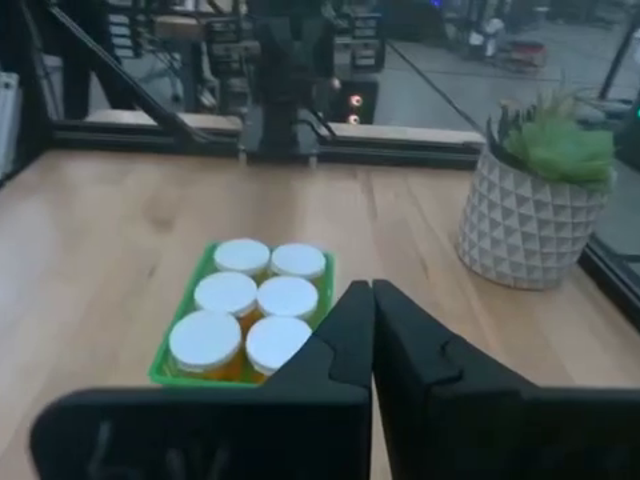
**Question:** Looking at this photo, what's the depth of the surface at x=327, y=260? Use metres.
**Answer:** It's 0.381m away.

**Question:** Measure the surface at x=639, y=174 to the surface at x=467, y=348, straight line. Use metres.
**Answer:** Straight line: 3.848m.

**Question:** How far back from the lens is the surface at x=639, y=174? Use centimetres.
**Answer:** Looks like 310.4cm.

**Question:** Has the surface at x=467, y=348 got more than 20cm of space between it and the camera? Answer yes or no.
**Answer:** No.

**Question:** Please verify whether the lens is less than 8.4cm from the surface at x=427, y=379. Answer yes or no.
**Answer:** Yes.

